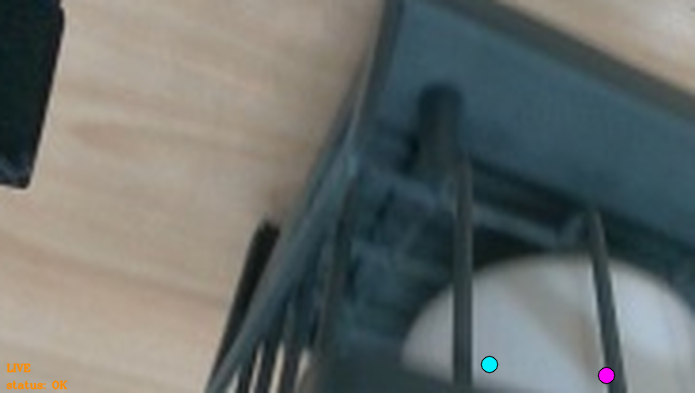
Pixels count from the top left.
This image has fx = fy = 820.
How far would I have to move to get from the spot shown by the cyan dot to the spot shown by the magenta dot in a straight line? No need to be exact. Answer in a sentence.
I'd say 2 centimetres.
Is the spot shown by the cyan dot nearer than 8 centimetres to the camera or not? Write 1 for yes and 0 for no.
0
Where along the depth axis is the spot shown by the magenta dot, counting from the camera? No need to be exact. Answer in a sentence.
I'd say 14 centimetres.
